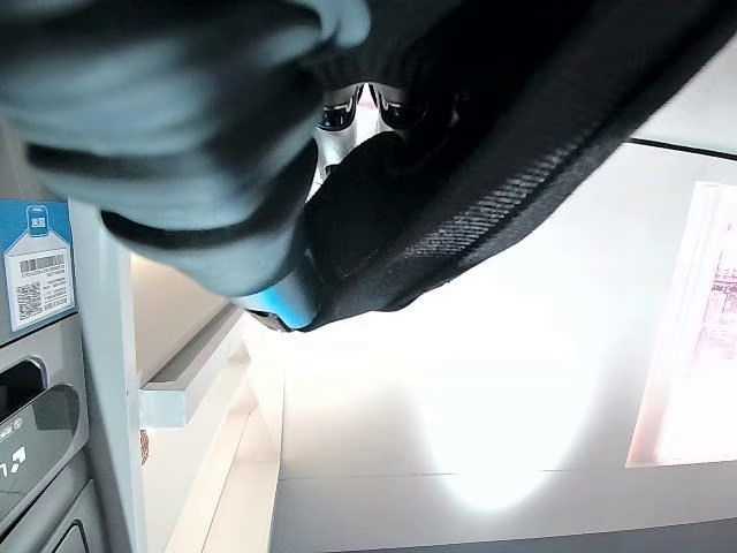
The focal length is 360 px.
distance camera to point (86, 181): 70 millimeters
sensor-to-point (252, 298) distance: 84 millimeters
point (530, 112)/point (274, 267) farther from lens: Point (274, 267)
